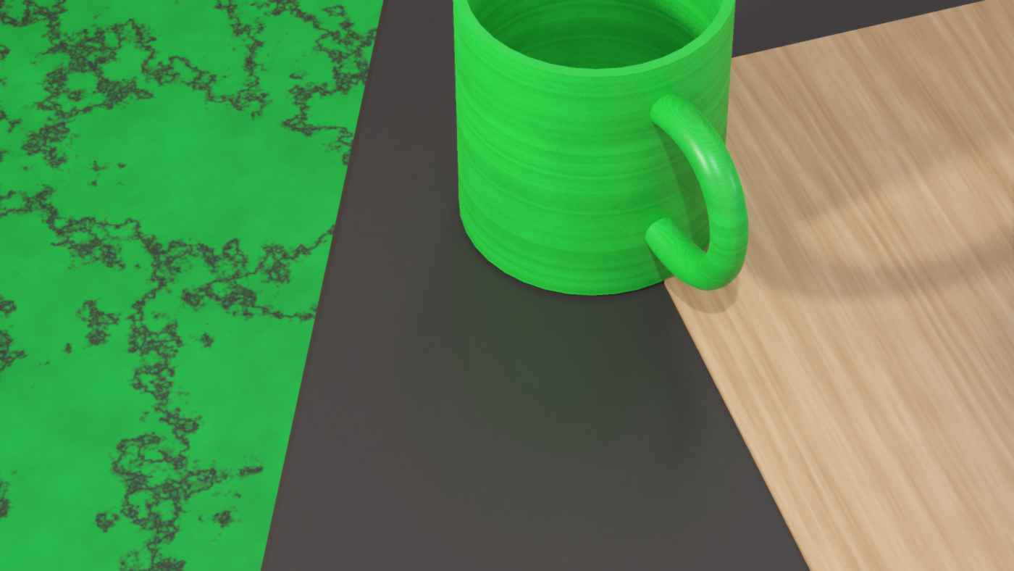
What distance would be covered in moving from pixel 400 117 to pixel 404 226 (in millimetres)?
45

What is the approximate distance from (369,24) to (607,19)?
1.488 metres

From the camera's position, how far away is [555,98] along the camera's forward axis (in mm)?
702

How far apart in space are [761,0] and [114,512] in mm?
1138

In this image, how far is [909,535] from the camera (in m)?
0.693

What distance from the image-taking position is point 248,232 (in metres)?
2.083

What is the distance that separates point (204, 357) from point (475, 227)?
4.116 ft

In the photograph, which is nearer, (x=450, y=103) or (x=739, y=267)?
(x=739, y=267)

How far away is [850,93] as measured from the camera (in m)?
0.808

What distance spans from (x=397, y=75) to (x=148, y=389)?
118.6 cm

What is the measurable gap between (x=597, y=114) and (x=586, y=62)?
0.085m

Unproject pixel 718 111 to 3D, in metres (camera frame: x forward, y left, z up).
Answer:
(0.730, -0.056, 0.046)

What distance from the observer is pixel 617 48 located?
78.1 cm

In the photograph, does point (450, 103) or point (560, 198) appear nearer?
point (560, 198)

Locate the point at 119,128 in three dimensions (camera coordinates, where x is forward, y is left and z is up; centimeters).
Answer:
(216.5, 30.6, 12.4)

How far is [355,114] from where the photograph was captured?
2.173 meters

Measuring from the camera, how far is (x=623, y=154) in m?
0.715

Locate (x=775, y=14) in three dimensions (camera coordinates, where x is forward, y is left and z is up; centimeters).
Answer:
(83.5, -8.2, 8.3)

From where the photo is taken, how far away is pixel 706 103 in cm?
72.0

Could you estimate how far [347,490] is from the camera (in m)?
0.707
